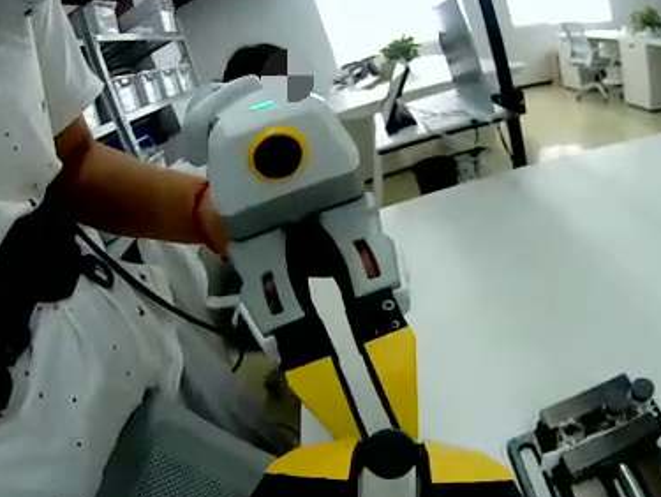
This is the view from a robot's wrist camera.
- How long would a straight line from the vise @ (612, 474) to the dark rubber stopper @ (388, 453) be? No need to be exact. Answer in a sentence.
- The actual distance between the vise @ (612, 474) and the dark rubber stopper @ (388, 453) is close to 8 in.
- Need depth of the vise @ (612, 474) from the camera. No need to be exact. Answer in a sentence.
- The z-distance from the camera to the vise @ (612, 474) is 7 in.
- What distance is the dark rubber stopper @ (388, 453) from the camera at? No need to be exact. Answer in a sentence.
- Along the camera's viewing axis, the dark rubber stopper @ (388, 453) is 4 in out.
